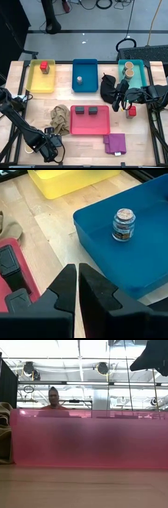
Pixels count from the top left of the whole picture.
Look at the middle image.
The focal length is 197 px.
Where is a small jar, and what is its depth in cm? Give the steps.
Position in the image: (124, 225)
Opposite edges: (121, 241), (125, 208)
Size in pixels = √((125 - 121)² + (241 - 208)²) = 33 px
Real size ≈ 6.6 cm
Distance from the camera = focal length × real size / size in pixels = 197 × 6.6 / 33 = 39.4 cm
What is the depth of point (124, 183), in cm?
52.8
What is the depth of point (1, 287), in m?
0.361
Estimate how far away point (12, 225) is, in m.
0.422
